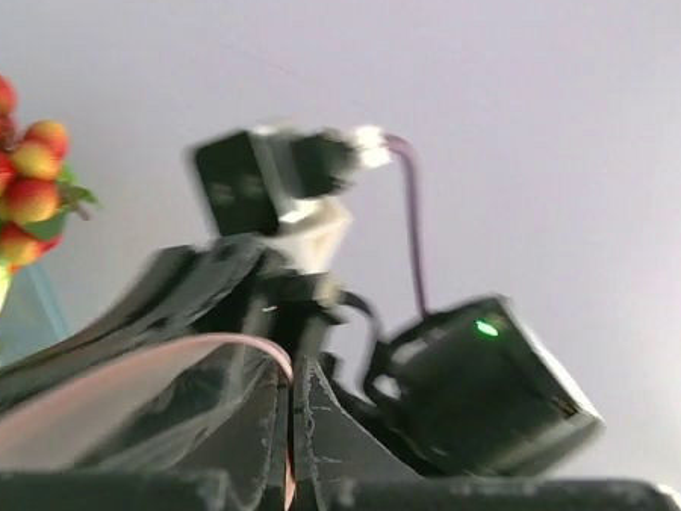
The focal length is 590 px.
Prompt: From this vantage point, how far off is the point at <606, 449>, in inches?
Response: roughly 31.5 in

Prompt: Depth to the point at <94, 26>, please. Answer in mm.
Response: roughly 609 mm

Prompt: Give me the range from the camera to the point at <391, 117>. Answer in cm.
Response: roughly 67.2 cm

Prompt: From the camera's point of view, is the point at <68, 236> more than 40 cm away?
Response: yes

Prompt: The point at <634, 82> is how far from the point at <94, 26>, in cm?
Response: roughly 59.1 cm

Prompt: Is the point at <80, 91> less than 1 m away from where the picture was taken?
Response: yes

